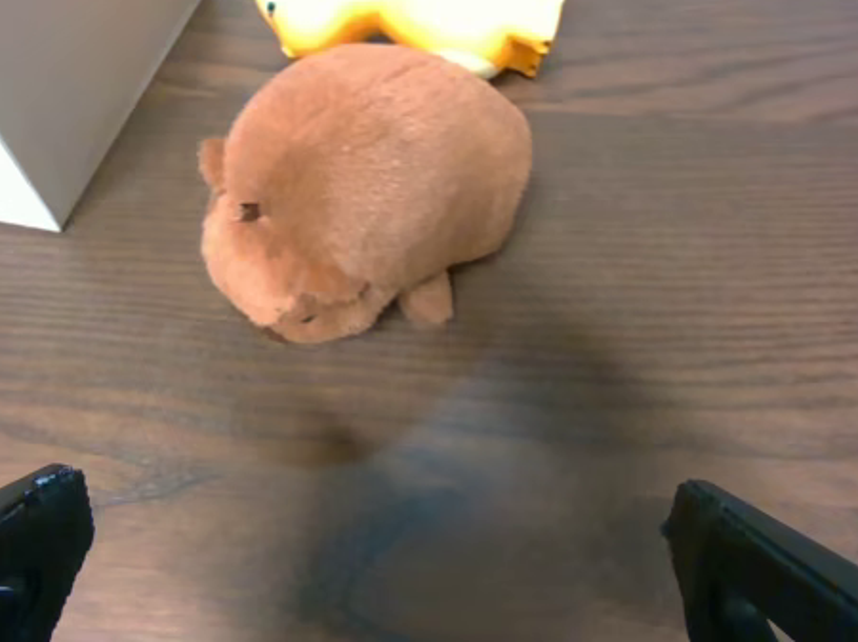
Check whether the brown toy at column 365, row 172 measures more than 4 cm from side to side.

yes

